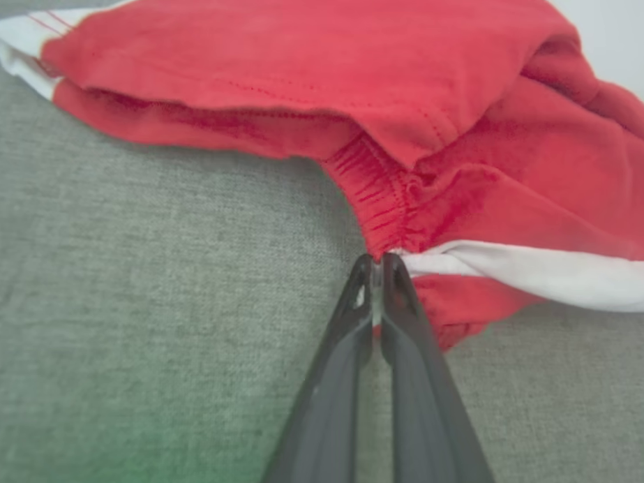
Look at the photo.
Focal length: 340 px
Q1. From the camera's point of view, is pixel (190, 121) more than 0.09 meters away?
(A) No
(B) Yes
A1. B

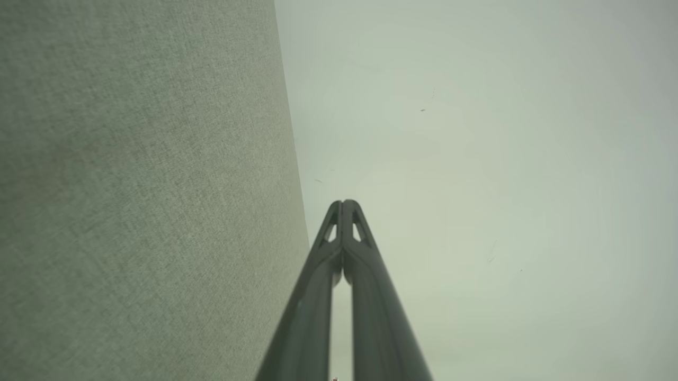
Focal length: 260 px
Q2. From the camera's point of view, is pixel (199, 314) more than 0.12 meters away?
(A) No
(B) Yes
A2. B

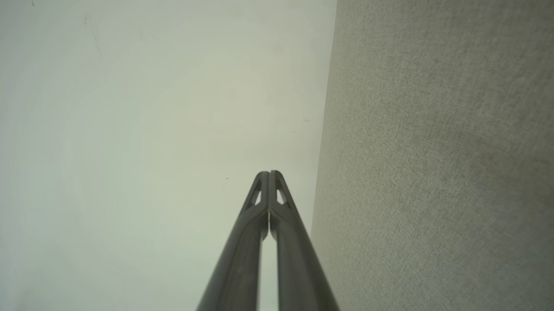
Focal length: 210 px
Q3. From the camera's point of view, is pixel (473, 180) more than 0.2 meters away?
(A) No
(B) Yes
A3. A

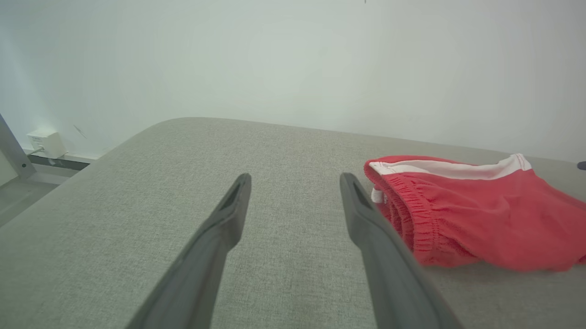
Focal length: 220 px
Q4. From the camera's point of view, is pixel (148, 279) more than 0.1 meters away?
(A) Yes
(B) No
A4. A

